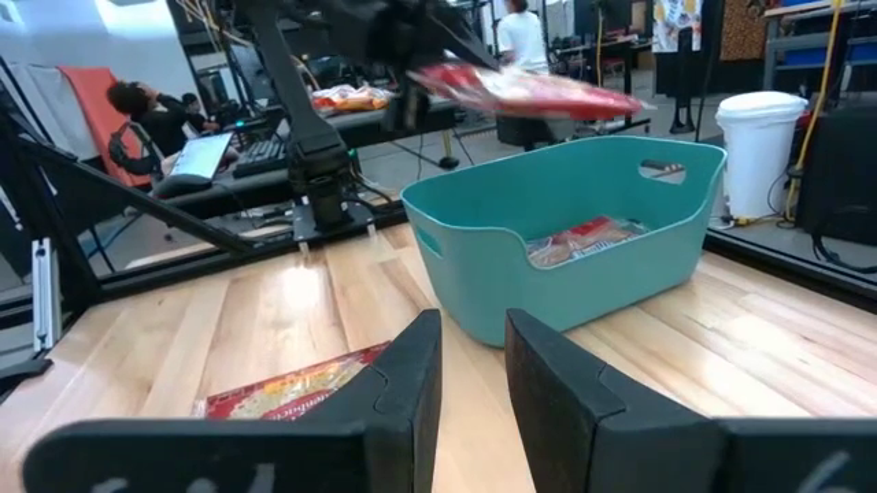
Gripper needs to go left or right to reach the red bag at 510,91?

right

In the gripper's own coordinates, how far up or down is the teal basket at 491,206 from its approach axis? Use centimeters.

7.9 down

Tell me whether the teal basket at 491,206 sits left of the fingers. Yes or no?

No.

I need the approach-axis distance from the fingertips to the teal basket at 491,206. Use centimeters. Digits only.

40.2

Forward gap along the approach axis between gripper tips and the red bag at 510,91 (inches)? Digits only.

10.0

